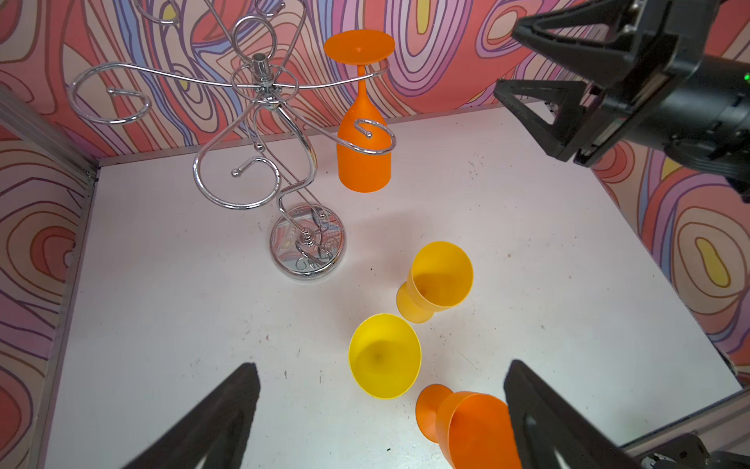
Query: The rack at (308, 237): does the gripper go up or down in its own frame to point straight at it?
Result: down
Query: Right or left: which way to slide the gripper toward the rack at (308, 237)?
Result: left
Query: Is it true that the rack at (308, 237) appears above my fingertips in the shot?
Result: yes
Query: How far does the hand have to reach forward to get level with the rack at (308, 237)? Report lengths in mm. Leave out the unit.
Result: 388
